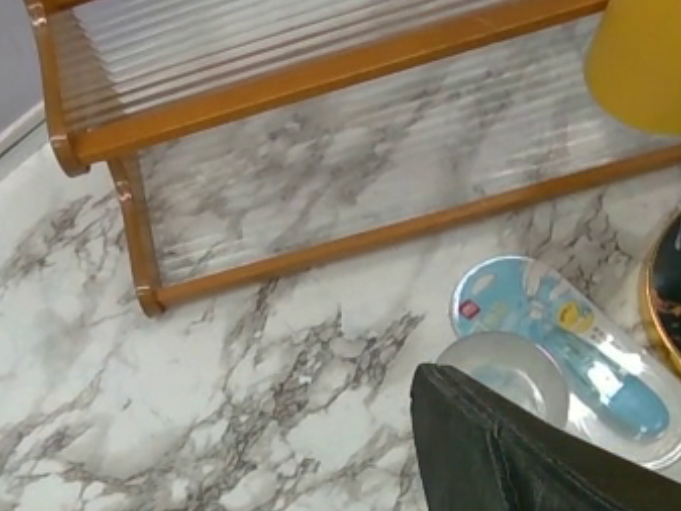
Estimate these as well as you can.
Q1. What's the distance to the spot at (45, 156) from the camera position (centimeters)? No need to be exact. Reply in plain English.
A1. I'd say 64 centimetres.

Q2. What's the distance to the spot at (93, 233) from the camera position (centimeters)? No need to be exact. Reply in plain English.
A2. I'd say 61 centimetres.

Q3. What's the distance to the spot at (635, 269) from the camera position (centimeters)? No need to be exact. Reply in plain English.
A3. I'd say 56 centimetres.

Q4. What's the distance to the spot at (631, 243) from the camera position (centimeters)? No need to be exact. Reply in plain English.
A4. I'd say 56 centimetres.

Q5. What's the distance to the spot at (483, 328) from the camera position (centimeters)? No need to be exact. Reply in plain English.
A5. I'd say 54 centimetres.

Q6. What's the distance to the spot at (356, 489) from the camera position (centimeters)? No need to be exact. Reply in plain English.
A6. I'd say 51 centimetres.

